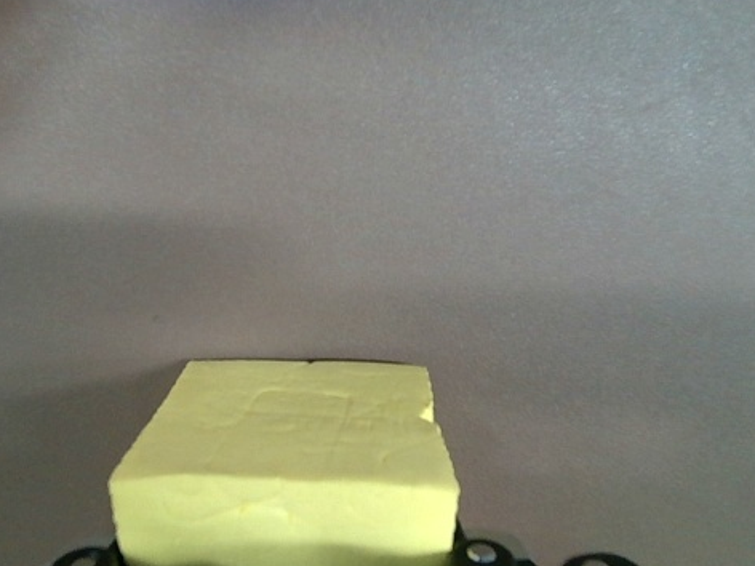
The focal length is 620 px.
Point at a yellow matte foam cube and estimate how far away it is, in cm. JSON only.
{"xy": [287, 491], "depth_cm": 10.3}
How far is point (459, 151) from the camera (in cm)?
16.3
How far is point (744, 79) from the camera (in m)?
0.162
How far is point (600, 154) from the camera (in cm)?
16.4
